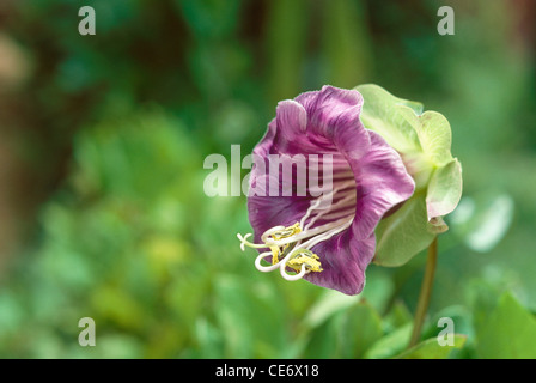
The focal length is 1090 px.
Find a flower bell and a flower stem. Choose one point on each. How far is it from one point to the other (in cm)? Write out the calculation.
Flower bell: pixel (334, 213), depth ≈ 29.1 cm
Flower stem: pixel (425, 292), depth ≈ 30.2 cm
Gap in the image plane ≈ 3.4 cm
Depth gap = 30.2 − 29.1 = 1.1 cm
Straight-line distance = √(gap in the image plane² + depth gap²) = √(3.4² + 1.1²) = 3.6 cm
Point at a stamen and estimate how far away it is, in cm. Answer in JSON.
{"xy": [304, 236], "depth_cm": 28.3}
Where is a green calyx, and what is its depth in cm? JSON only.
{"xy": [422, 168], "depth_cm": 28.8}
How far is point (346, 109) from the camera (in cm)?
27.4
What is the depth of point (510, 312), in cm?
30.6
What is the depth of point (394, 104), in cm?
28.8
